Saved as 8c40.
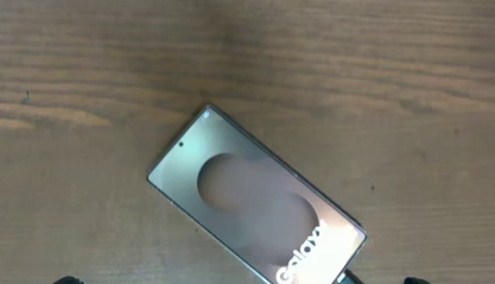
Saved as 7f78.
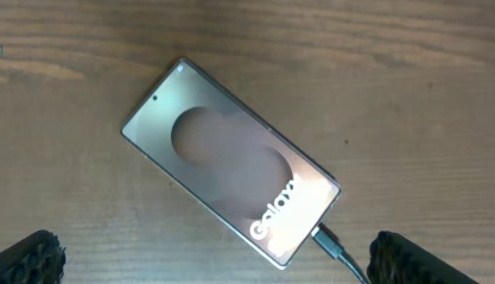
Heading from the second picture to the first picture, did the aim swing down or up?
up
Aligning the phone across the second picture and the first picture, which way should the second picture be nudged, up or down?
down
